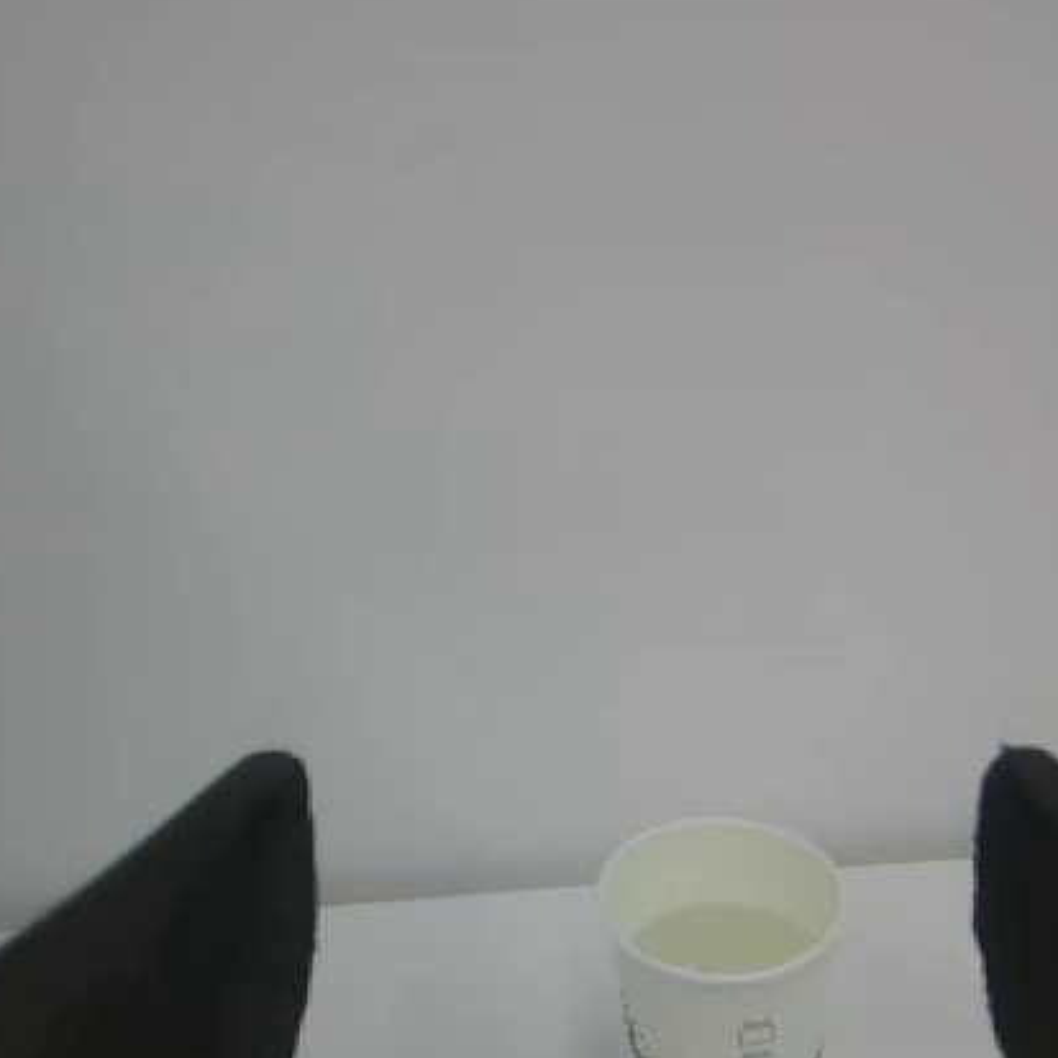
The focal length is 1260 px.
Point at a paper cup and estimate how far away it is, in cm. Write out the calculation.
Position in the image: (723, 992)
Edges: (618, 992), (826, 992)
Size in pixels = 826 - 618 = 208 px
Physical size ≈ 6.7 cm
Distance = focal length * physical size / size in pixels = 1260 * 6.7 / 208 = 40.6 cm
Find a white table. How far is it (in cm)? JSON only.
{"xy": [470, 1015], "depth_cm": 54.5}
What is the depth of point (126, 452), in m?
0.556
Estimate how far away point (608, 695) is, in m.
0.616
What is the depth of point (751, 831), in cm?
46.3
